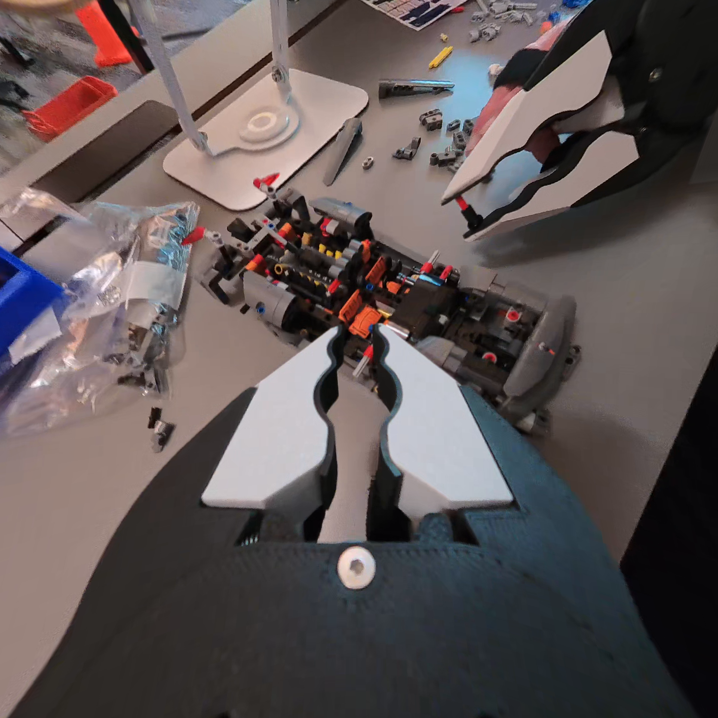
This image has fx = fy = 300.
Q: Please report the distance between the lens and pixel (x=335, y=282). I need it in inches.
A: 7.9 inches
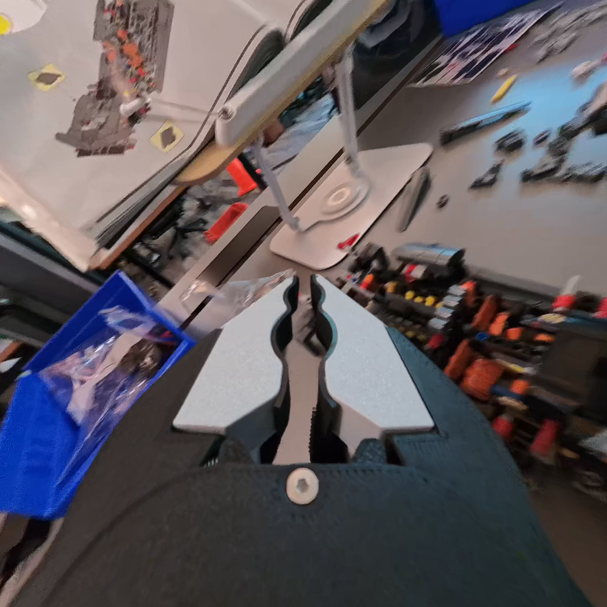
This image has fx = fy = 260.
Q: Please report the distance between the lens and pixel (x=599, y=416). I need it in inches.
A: 4.2 inches
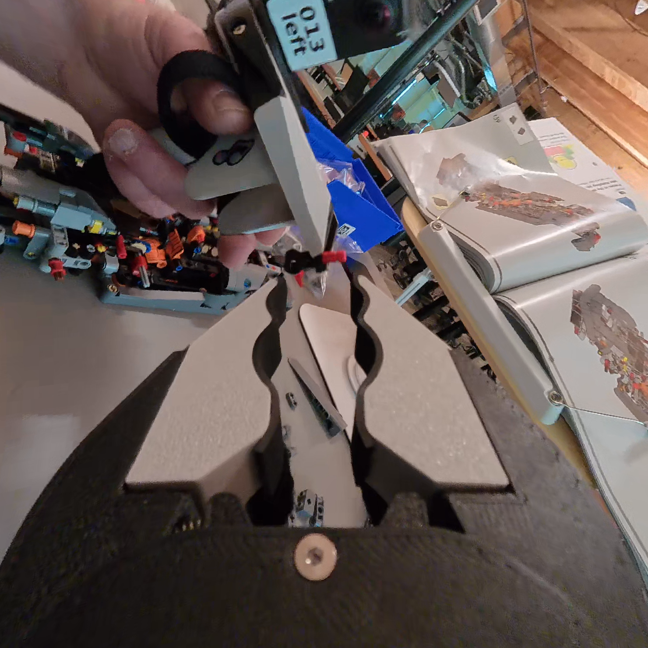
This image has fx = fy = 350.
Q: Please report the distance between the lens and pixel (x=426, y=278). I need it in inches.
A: 15.7 inches
